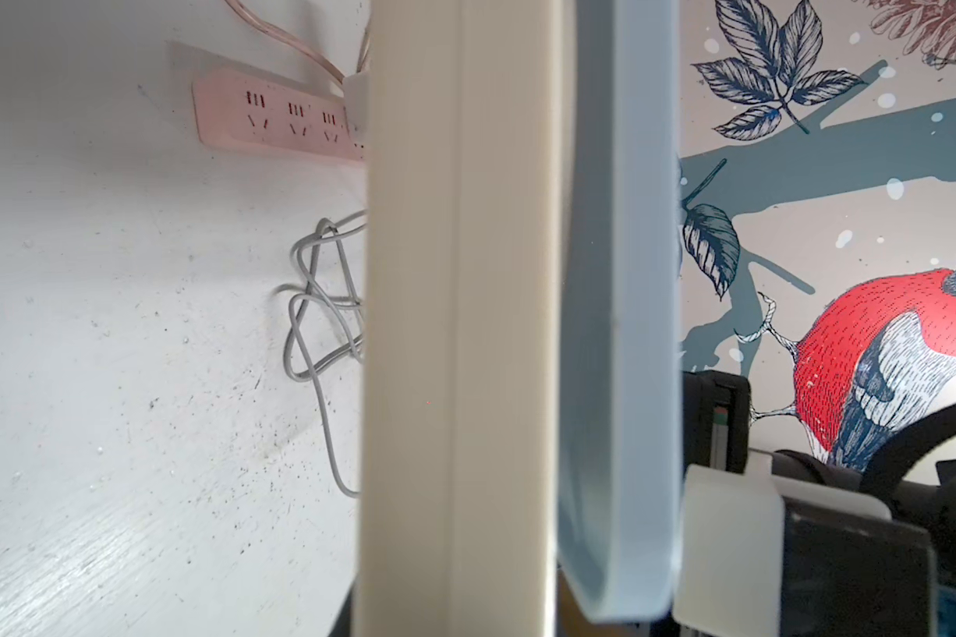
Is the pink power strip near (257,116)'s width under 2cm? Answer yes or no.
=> No
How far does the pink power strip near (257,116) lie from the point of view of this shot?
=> 35.8cm
